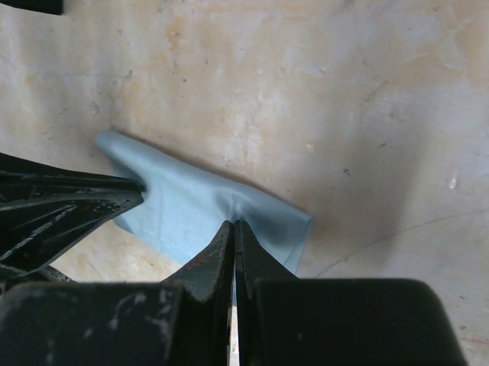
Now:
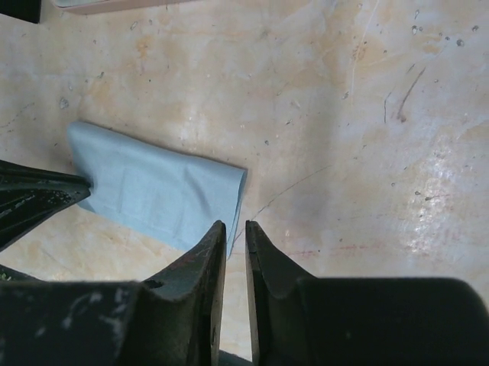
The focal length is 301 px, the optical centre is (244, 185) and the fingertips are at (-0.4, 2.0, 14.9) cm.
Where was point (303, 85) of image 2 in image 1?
[415, 83]
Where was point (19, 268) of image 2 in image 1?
[71, 275]
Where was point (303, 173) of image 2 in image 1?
[405, 222]
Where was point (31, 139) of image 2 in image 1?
[69, 148]
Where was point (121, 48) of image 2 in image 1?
[150, 38]
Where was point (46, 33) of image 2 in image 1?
[71, 25]
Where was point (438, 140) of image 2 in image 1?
out of view
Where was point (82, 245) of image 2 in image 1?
[124, 266]
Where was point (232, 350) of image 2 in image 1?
out of view
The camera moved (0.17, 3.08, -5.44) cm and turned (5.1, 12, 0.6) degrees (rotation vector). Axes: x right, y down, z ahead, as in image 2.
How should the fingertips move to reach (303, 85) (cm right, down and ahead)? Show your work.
Match in image 1: (415, 83)
Lens distortion: small
Without the rotation = (415, 83) rotated by (-5.1, -12, -0.6) degrees = (336, 118)
Parallax in x = 336 - 303 = 33 px
Pixels from centre = 336 - 244 = 92 px
Depth = (focal length * move right - pixels from centre * move ahead) / parallax = (301 * 0.17 - 92 * (-5.44)) / 33 = (51.17 - (-500.48)) / 33 = 551.65 / 33 = 16.7 cm
Right of the camera = (x - centre x) * depth / focal length = (303 - 244) * 16.7 / 301 = 3.3 cm
Down from the camera = (y - centre y) * depth / focal length = (85 - 185) * 16.7 / 301 = -5.5 cm
From the fingertips = (right, down, depth) - fingertips = (3.3, -5.5, 16.7) - (-0.4, 2.0, 14.9) = (3.7, -7.5, 1.8) cm
Between the fingers? no
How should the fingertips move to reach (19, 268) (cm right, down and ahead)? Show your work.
Match in image 1: (71, 275)
Lens distortion: small
Without the rotation = (71, 275) rotated by (-5.1, -12, -0.6) degrees = (-33, 326)
Parallax in y = 326 - 268 = 58 px
Pixels from centre = 326 - 185 = 141 px
Depth = (focal length * move down - pixels from centre * move ahead) / parallax = (301 * 3.08 - 141 * (-5.44)) / 58 = (927.08 - (-767.04)) / 58 = 1694.12 / 58 = 29.2 cm
Right of the camera ~ -22.2 cm
Down from the camera ~ 8.1 cm
From the fingertips = (right, down, depth) - fingertips = (-22.2, 8.1, 29.2) - (-0.4, 2.0, 14.9) = (-21.8, 6.1, 14.3) cm
Between the fingers? no
